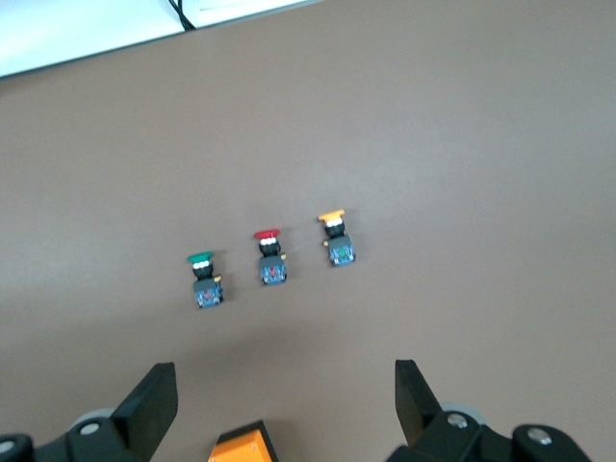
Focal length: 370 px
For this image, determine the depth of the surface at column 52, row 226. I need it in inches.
22 in
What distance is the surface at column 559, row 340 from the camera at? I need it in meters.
0.55 m
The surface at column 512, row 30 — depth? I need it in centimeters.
55 cm
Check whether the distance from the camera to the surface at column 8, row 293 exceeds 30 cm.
yes
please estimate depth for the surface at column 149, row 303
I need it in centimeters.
56 cm
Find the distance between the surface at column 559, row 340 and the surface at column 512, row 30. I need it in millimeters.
468 mm
